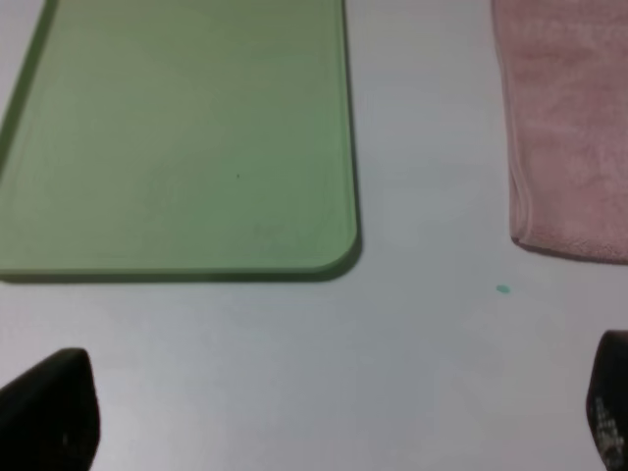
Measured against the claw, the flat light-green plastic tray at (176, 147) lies left.
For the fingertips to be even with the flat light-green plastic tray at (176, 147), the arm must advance 347 mm.
